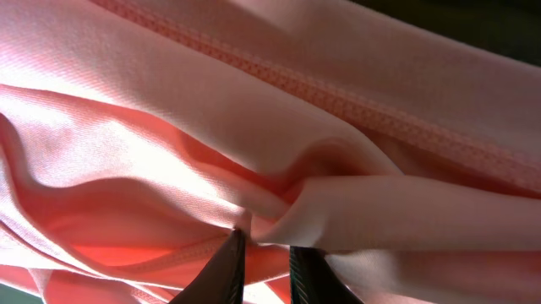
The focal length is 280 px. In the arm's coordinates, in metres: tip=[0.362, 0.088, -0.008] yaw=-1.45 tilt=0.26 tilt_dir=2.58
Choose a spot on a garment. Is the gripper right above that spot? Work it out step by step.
Garment: pixel (290, 119)
Spot straight below the gripper: (267, 251)
Offset right in the image ≈ 0.005 m
Offset up in the image ≈ 0.050 m
Image right, in the arm's axes = (cos(yaw), sin(yaw)) = (cos(-1.45), sin(-1.45)) = (0.121, -0.993)
Image up, in the arm's axes = (-sin(yaw), cos(yaw)) = (0.993, 0.121)
Move = offset right × image right + offset up × image up = 0.005 × (0.121, -0.993) + 0.050 × (0.993, 0.121) = (0.050, 0.001) m
Goal = tip + move = (0.362, 0.088) + (0.050, 0.001) = (0.412, 0.089) m
Distance to move = √(0.050² + 0.001²) = 0.050 m
Lined up (within 0.02 m)? 0.050 ≥ 0.02, so no
